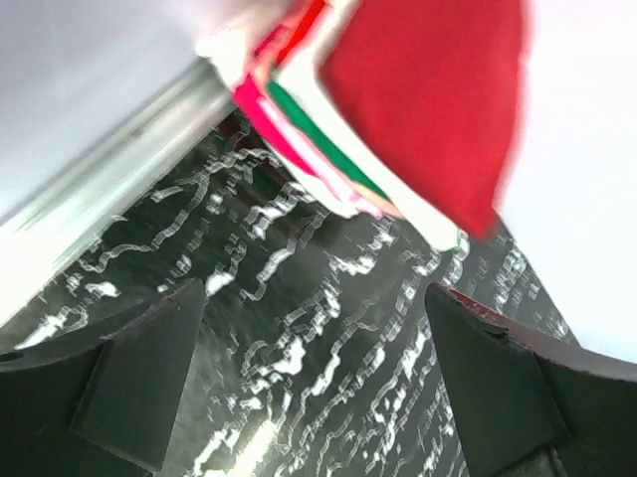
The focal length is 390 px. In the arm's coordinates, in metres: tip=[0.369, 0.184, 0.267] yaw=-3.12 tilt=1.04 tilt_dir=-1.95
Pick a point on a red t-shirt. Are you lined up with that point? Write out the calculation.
Red t-shirt: at (438, 99)
Spot straight below the gripper: (166, 272)
Offset right in the picture ~ 0.168 m
Offset up in the picture ~ 0.144 m
Picture right, in the arm's axes = (cos(yaw), sin(yaw)) = (cos(-3.12), sin(-3.12)) = (-1.000, -0.022)
Picture up, in the arm's axes = (-sin(yaw), cos(yaw)) = (0.022, -1.000)
Move = offset right * picture right + offset up * picture up = 0.168 * (-1.000, -0.022) + 0.144 * (0.022, -1.000) = (-0.165, -0.148) m
Goal = tip + move = (0.369, 0.184) + (-0.165, -0.148) = (0.204, 0.036) m
Distance to move = sqrt((-0.165)**2 + (-0.148)**2) = 0.222 m
Lined up (within 0.02 m)? 0.222 >= 0.02, so no
